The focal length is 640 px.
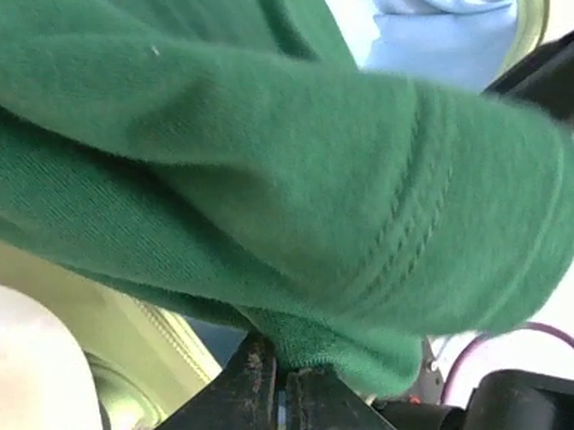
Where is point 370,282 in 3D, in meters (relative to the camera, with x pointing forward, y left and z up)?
(0.107, -0.014, -0.011)

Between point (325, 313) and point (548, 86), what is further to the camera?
point (548, 86)

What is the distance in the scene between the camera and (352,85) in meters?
0.104

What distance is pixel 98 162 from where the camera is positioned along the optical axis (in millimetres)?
108

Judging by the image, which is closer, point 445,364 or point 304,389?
point 304,389

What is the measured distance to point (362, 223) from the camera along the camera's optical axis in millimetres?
103

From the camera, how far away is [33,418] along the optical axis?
170mm

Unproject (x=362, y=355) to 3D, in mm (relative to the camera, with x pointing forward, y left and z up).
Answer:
(125, -15, -28)

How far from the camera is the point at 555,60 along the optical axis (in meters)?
0.141

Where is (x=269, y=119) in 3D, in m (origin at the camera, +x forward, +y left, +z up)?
(0.099, 0.003, 0.014)

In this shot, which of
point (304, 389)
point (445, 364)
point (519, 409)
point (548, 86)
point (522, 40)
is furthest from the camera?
point (445, 364)

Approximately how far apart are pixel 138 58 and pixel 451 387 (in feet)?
1.531

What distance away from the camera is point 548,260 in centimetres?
11.7

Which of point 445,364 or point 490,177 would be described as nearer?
point 490,177

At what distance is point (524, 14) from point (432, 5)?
66 millimetres

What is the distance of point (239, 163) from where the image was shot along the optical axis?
10.0 cm

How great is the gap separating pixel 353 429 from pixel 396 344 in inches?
1.90

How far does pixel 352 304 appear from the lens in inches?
4.36

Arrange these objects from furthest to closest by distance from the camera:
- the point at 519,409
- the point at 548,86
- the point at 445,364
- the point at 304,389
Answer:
1. the point at 445,364
2. the point at 519,409
3. the point at 548,86
4. the point at 304,389

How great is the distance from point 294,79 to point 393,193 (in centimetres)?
2.4

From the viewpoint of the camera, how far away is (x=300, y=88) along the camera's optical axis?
0.101 m
